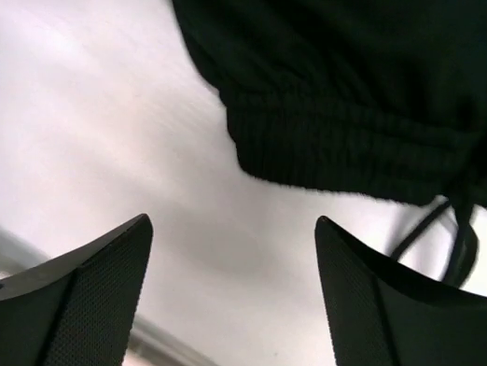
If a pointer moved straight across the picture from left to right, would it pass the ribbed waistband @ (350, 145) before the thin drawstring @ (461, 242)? yes
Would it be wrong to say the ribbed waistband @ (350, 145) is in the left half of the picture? yes
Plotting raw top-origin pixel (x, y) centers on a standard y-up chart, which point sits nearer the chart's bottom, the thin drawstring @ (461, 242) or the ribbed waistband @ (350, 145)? the ribbed waistband
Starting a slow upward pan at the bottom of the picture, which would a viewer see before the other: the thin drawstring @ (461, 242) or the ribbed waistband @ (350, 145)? the thin drawstring
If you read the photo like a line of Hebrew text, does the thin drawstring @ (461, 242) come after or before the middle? before
